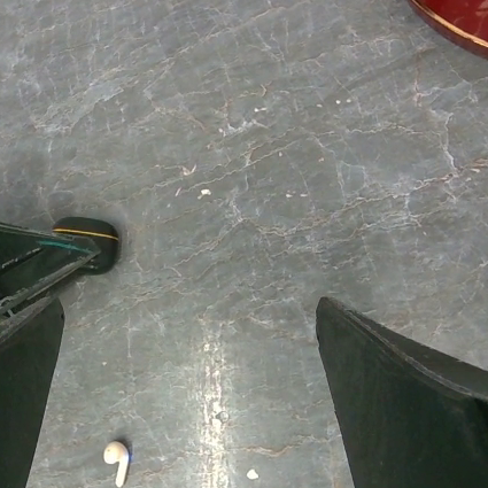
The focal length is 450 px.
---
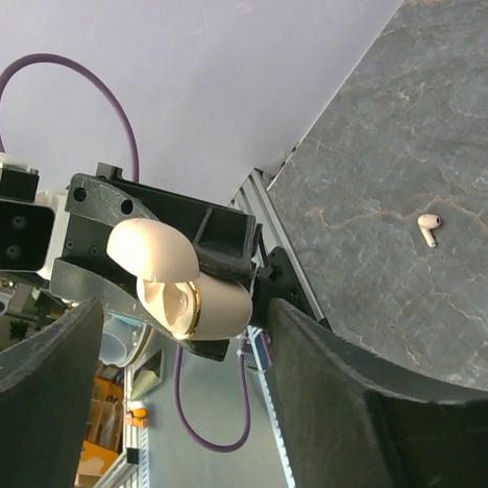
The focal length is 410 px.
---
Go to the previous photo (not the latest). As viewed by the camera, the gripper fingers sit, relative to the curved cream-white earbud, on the right.
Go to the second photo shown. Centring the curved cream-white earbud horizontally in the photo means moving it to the left.
